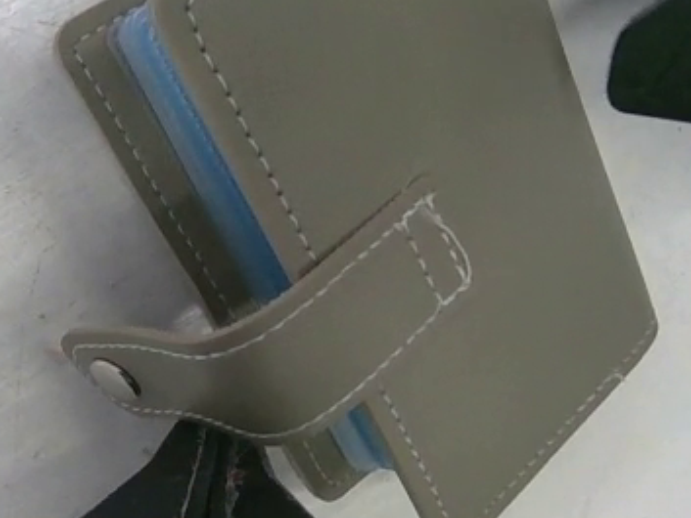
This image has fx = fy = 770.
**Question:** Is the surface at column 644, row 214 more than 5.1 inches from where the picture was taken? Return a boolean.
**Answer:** True

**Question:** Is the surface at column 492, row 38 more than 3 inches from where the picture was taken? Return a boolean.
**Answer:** True

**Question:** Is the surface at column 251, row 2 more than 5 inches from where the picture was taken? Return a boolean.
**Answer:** False

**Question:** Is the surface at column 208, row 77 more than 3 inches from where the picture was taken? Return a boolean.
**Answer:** True

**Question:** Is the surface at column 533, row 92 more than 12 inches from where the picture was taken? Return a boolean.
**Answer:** False

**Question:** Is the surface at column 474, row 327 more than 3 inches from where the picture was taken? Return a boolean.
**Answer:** True

